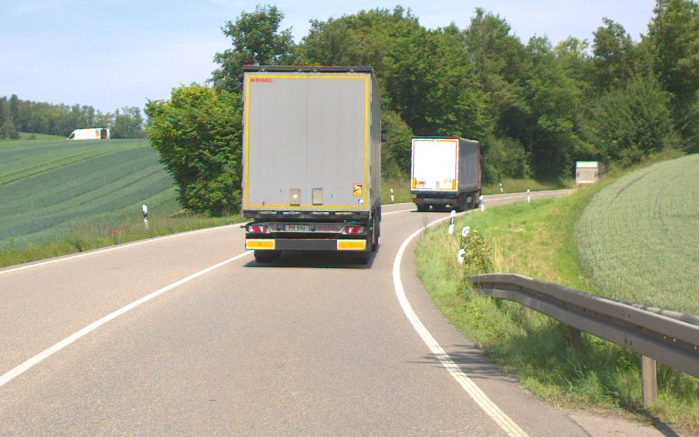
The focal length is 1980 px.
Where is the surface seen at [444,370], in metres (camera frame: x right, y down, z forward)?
(0.82, 1.32, 17.27)

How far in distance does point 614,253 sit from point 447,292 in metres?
42.1

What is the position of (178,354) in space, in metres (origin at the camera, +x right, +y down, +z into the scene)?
(-1.60, 1.26, 18.40)

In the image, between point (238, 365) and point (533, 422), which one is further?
point (238, 365)

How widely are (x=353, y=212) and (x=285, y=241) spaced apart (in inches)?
57.9

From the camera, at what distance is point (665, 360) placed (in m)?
13.2

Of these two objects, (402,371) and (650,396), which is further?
(402,371)

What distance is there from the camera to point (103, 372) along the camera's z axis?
16393 millimetres

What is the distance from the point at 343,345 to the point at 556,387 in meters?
4.65

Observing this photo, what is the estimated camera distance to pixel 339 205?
3804 cm

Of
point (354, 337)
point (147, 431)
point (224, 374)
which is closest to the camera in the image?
point (147, 431)

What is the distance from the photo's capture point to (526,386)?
1599 centimetres

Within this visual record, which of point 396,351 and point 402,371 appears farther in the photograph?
point 396,351

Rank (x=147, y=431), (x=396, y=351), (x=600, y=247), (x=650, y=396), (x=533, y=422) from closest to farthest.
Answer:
(x=147, y=431), (x=533, y=422), (x=650, y=396), (x=396, y=351), (x=600, y=247)

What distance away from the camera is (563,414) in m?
13.9

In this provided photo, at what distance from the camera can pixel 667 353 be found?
42.9 feet

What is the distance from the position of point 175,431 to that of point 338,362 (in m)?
5.32

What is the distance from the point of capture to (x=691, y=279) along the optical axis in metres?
58.9

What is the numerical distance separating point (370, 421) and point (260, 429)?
0.88 meters

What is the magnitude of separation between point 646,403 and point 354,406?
210cm

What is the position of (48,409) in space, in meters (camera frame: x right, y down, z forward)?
(-2.08, 1.31, 13.64)

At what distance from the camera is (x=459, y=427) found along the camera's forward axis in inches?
512

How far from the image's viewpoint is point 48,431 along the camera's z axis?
12356 millimetres
